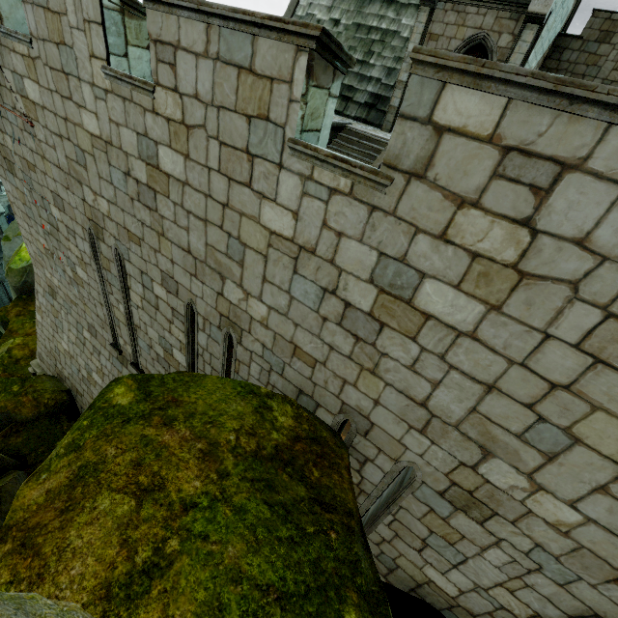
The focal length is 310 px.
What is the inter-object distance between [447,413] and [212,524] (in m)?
2.42

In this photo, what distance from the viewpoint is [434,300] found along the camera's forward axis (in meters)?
2.84

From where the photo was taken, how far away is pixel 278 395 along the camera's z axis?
13.4ft

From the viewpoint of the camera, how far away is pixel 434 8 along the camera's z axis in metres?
11.4

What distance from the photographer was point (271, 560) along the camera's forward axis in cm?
220

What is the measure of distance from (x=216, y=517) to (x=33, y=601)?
1.14m

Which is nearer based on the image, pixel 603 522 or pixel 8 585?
pixel 8 585

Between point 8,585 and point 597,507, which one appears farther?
point 597,507

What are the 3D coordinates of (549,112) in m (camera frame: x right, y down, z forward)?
(1.50, -1.23, 1.93)

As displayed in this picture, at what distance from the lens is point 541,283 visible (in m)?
2.31

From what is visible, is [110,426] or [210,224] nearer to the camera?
[110,426]

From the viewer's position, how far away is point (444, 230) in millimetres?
2543

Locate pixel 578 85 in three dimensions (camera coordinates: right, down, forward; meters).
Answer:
(1.57, -1.30, 1.80)

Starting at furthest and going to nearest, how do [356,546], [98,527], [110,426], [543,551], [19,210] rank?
1. [19,210]
2. [543,551]
3. [110,426]
4. [356,546]
5. [98,527]

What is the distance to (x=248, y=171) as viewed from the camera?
11.4 ft

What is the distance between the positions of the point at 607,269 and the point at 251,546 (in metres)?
3.12

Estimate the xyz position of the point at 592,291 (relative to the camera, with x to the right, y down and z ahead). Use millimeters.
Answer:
(1971, -124, 2148)

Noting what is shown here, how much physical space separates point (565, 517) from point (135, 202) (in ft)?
22.4

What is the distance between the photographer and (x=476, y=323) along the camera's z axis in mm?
2693

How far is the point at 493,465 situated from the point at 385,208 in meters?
2.82

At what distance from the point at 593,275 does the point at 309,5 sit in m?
21.6

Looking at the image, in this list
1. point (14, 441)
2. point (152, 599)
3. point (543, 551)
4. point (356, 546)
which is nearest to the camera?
point (152, 599)

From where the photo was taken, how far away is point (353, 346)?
11.9ft
